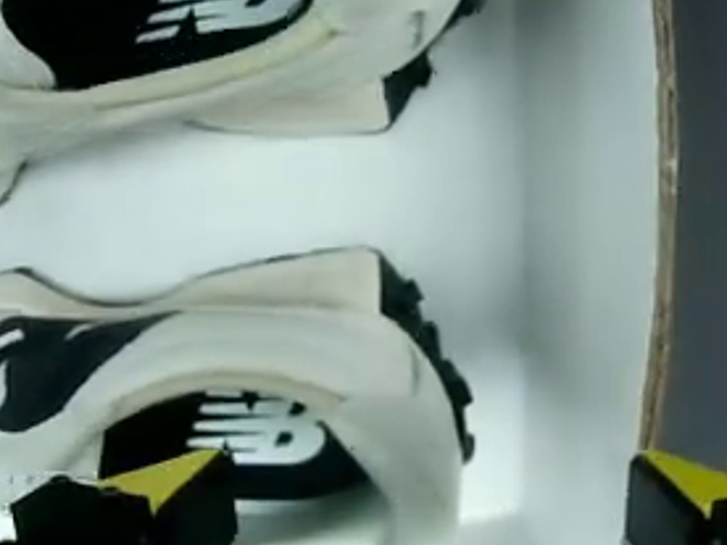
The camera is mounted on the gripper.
Pixel x=330, y=193 sits 213 mm from the camera.
Pixel x=496, y=501 appears at a camera distance of 249 mm.
In camera coordinates, pixel x=377, y=101 has a depth of 193 mm.
The direct distance between pixel x=377, y=101 and pixel x=125, y=225 works out to 112 mm.
The Euclidean distance from pixel x=467, y=238 to pixel x=546, y=240 measures 35 mm.
Pixel x=330, y=193 lies at a distance from pixel x=496, y=501 of about 165 mm.
